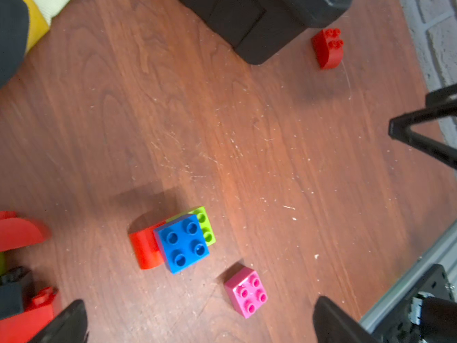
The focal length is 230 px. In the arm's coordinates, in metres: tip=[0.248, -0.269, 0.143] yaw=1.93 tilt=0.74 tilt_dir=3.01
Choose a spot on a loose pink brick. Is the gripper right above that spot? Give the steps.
Loose pink brick: pixel (247, 294)
Going straight down, the gripper lands at: (150, 259)
Error right in the image ≈ 0.095 m
Error up in the image ≈ -0.037 m
Image right, in the arm's axes = (cos(yaw), sin(yaw)) = (cos(1.93), sin(1.93)) = (-0.352, 0.936)
Image up, in the arm's axes = (-sin(yaw), cos(yaw)) = (-0.936, -0.352)
Move = error right * image right + error up * image up = 0.095 * (-0.352, 0.936) + (-0.037) * (-0.936, -0.352) = (0.001, 0.102) m
Goal = tip + move = (0.248, -0.269) + (0.001, 0.102) = (0.249, -0.167) m
Distance to move = sqrt(0.001^2 + 0.102^2) = 0.102 m
Lined up (within 0.02 m)? 0.102 >= 0.02, so no
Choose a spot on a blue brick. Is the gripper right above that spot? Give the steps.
Blue brick: pixel (180, 242)
Going straight down, the gripper lands at: (150, 259)
Error right in the image ≈ 0.014 m
Error up in the image ≈ 0.016 m
Image right, in the arm's axes = (cos(yaw), sin(yaw)) = (cos(1.93), sin(1.93)) = (-0.352, 0.936)
Image up, in the arm's axes = (-sin(yaw), cos(yaw)) = (-0.936, -0.352)
Move = error right * image right + error up * image up = 0.014 * (-0.352, 0.936) + 0.016 * (-0.936, -0.352) = (-0.020, 0.007) m
Goal = tip + move = (0.248, -0.269) + (-0.020, 0.007) = (0.228, -0.262) m
Distance to move = sqrt((-0.020)^2 + 0.007^2) = 0.021 m
Lined up (within 0.02 m)? 0.021 >= 0.02, so no
